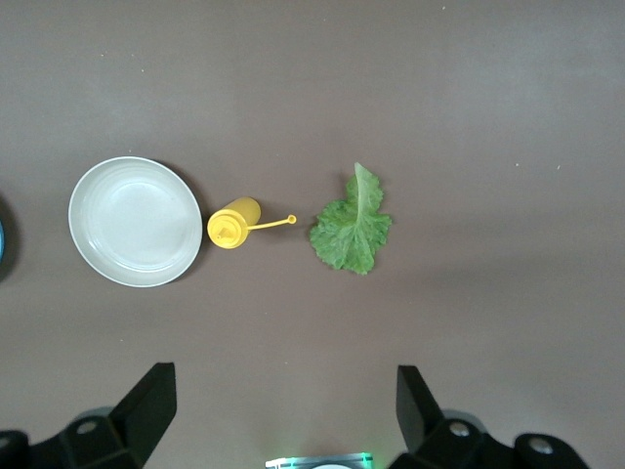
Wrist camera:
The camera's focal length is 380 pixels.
Measure the width of the cream plate @ [135, 219] from the image. Tell me briefly.
In reality, the cream plate @ [135, 219] is 0.197 m wide.
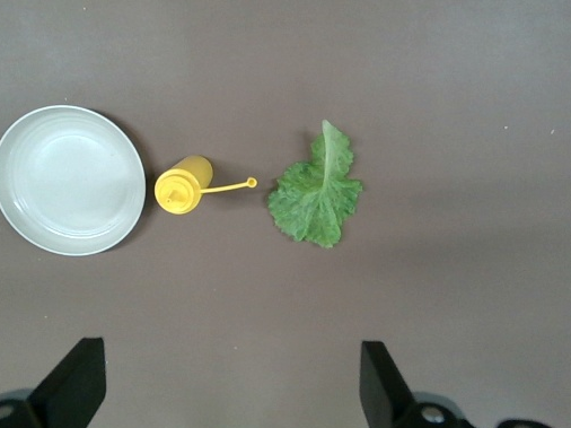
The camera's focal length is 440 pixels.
Measure the width of the cream-white plate @ [68, 172] from the image. Tell me briefly.
In reality, the cream-white plate @ [68, 172] is 0.199 m wide.
